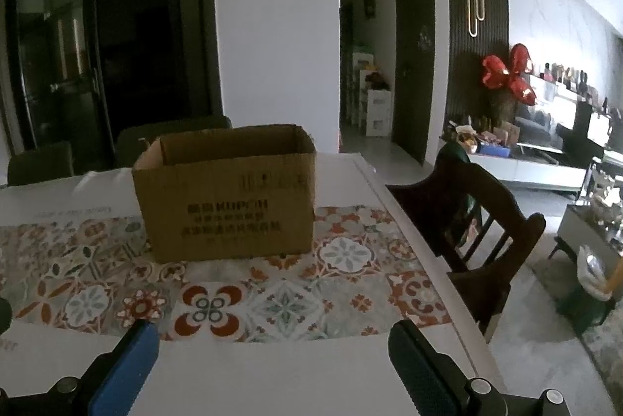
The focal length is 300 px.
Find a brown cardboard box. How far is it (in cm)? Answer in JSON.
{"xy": [216, 193], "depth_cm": 36.7}
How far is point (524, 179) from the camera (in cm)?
196.6
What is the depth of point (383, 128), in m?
3.393
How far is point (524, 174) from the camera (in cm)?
194.2
